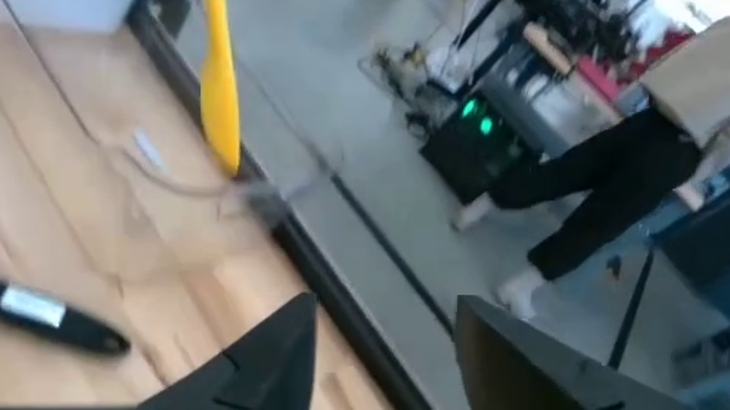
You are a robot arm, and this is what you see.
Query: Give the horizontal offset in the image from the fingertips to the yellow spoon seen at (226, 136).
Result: Left: 6.8 centimetres.
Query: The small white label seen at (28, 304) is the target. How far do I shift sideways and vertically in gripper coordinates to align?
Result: Left: 17.6 centimetres, then down: 6.8 centimetres.
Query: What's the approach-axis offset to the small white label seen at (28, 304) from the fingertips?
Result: 12.6 centimetres.
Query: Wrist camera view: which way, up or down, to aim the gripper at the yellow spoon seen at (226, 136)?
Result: Up.
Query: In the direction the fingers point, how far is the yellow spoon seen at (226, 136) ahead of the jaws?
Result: 14.2 centimetres.
